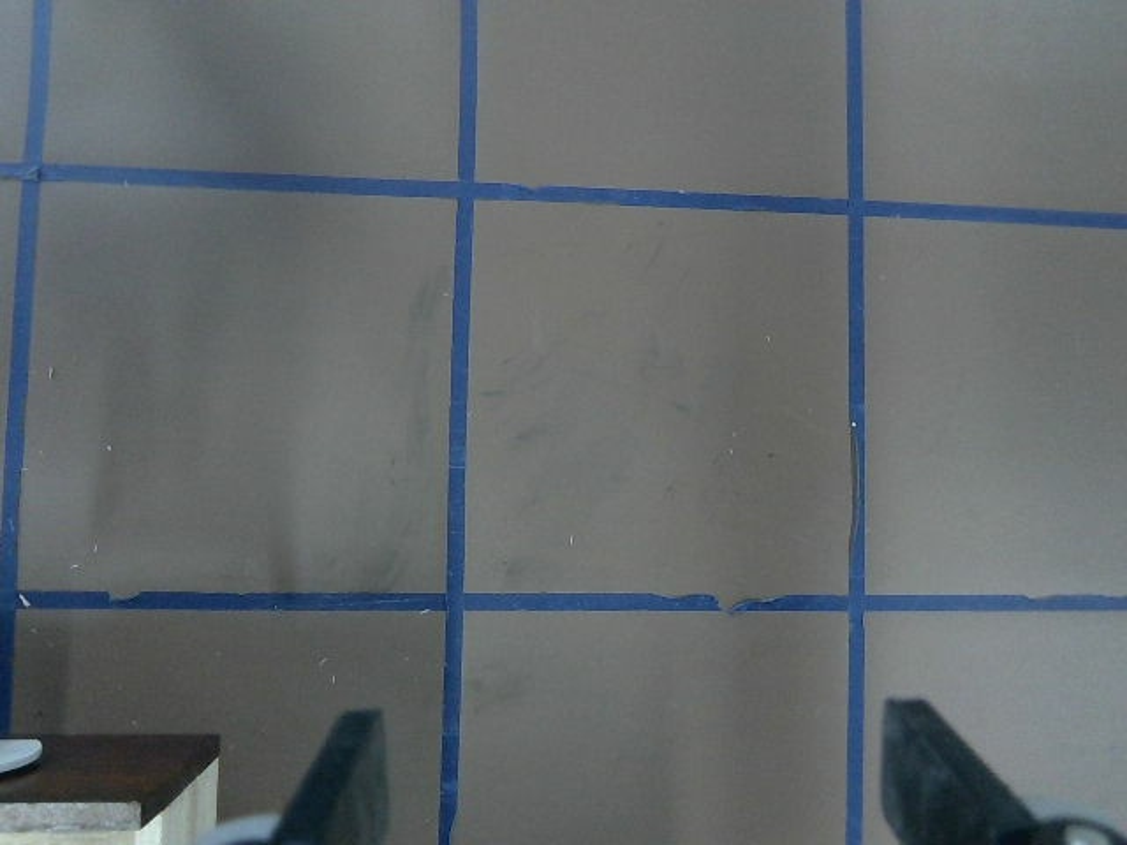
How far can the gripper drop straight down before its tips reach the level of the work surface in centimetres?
31.2 cm
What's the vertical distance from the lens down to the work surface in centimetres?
47.3 cm
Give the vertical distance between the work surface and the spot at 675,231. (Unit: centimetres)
0.0 cm
